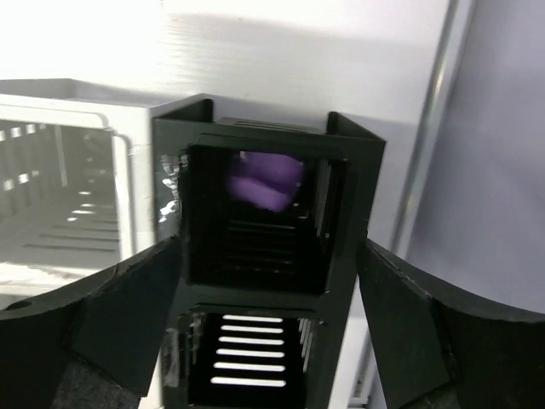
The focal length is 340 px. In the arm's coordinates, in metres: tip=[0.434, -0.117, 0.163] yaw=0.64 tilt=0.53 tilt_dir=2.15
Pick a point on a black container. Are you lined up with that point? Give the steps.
Black container: pixel (341, 145)
Spot straight below the gripper: (269, 165)
Gap right in the picture: about 0.034 m
Gap up in the picture: about 0.041 m
Picture right, in the arm's axes = (cos(yaw), sin(yaw)) = (cos(0.64), sin(0.64)) = (0.802, 0.597)
Picture up, in the arm's axes = (-sin(yaw), cos(yaw)) = (-0.597, 0.802)
Move = gap right * picture right + gap up * picture up = 0.034 * (0.802, 0.597) + 0.041 * (-0.597, 0.802) = (0.003, 0.053) m
New position = tip + move = (0.434, -0.117) + (0.003, 0.053) = (0.437, -0.064) m
Distance to move = sqrt(0.003^2 + 0.053^2) = 0.053 m
Lined up (within 0.02 m)? 0.053 >= 0.02, so no
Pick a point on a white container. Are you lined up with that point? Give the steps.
White container: pixel (77, 214)
Spot straight below the gripper: (269, 165)
Gap right in the picture: about -0.134 m
Gap up in the picture: about -0.017 m
Picture right, in the arm's axes = (cos(yaw), sin(yaw)) = (cos(0.64), sin(0.64)) = (0.802, 0.597)
Picture up, in the arm's axes = (-sin(yaw), cos(yaw)) = (-0.597, 0.802)
Move = gap right * picture right + gap up * picture up = -0.134 * (0.802, 0.597) + (-0.017) * (-0.597, 0.802) = (-0.097, -0.094) m
New position = tip + move = (0.434, -0.117) + (-0.097, -0.094) = (0.337, -0.211) m
Distance to move = sqrt((-0.097)^2 + (-0.094)^2) = 0.135 m
Lined up (within 0.02 m)? 0.135 >= 0.02, so no
